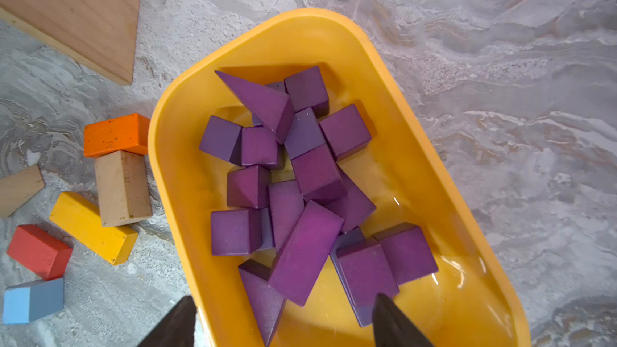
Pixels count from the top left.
After going 4 centimeters forward, am I still short of the light blue block seen at (34, 300)? (Y/N)
Y
In this picture, the red block seen at (37, 250) is left of the gripper or right?
left
What's the left-right separation from the fingertips to the light blue block seen at (34, 300) (cm)?
left by 22.6
